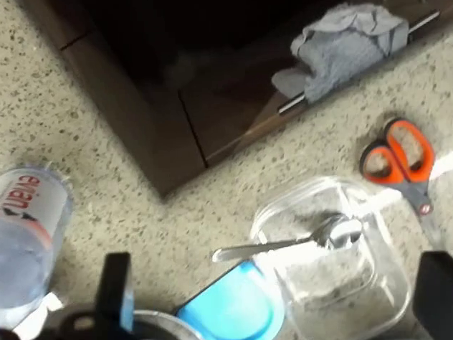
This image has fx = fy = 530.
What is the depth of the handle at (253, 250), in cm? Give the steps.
True size ≈ 9.2 cm
Endpoints: (212, 256), (297, 245)
Size in the image = √((297 − 212)² + (256 − 245)²) = 86 px
Depth = focal length × true size ÷ size in the image = 530 × 9.2 ÷ 86 = 56.7 cm
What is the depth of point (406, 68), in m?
0.508
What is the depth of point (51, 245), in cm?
41.2
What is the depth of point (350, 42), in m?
0.563
